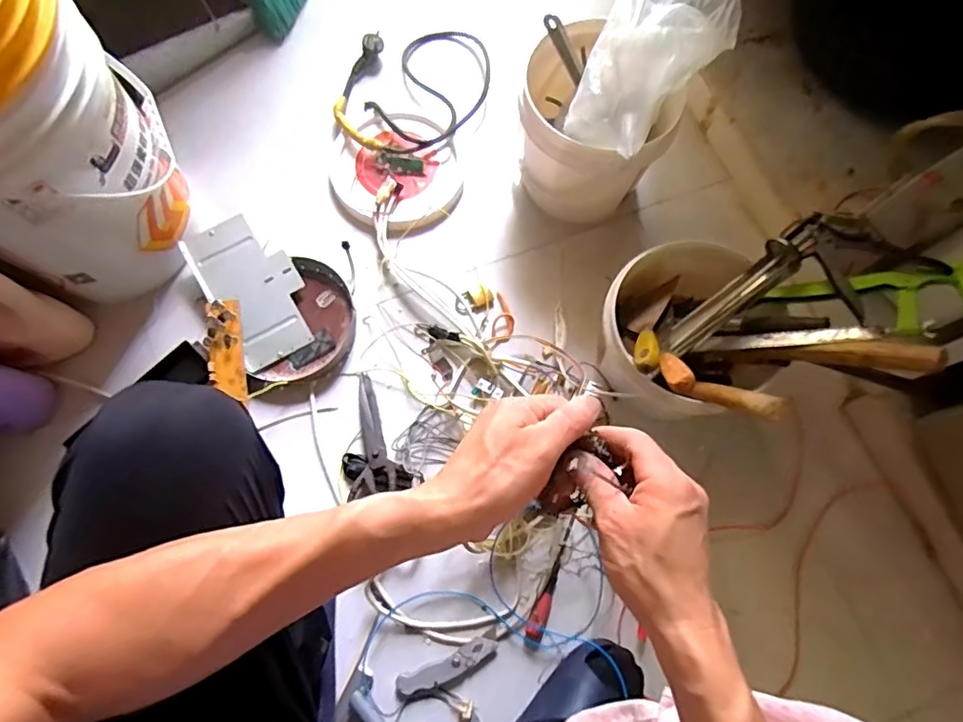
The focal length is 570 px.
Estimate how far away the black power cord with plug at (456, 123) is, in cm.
99.1
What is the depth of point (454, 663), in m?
0.731
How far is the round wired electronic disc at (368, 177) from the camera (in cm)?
94.5
